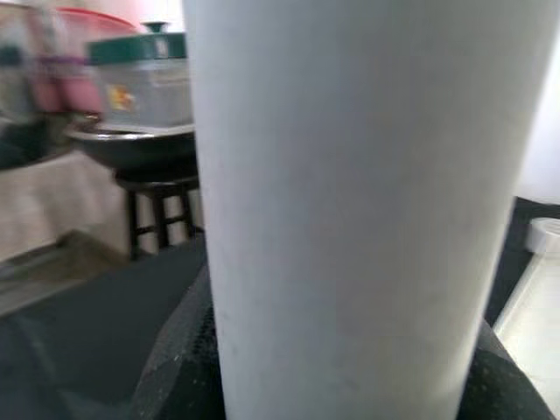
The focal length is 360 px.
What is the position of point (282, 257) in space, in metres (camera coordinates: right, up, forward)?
(0.000, -0.008, 0.055)

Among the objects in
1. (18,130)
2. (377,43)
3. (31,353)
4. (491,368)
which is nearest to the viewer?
(377,43)

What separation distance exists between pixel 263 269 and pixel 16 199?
38.30 inches

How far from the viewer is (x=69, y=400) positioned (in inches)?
8.91

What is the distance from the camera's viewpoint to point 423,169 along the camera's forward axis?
0.155 ft

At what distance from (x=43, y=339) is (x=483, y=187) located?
0.32m

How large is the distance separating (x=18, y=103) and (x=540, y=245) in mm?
1003

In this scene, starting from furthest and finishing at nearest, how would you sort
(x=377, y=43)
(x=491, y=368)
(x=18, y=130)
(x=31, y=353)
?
(x=18, y=130) → (x=31, y=353) → (x=491, y=368) → (x=377, y=43)

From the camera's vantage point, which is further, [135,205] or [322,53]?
[135,205]

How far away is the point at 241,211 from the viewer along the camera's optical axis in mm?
55

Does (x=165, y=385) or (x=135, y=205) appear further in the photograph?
(x=135, y=205)

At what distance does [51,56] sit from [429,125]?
0.99 metres

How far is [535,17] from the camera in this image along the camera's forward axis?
0.142 ft

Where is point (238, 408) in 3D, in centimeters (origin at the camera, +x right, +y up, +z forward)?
(-0.7, -3.5, 6.2)

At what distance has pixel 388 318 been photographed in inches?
2.21

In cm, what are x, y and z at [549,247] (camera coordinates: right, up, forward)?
(29.9, -4.4, 39.0)

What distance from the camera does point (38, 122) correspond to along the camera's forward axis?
81.9 cm

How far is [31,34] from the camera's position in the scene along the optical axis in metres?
0.79

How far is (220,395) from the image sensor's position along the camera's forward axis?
62 mm

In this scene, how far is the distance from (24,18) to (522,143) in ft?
3.39

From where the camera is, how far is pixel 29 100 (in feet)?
2.64
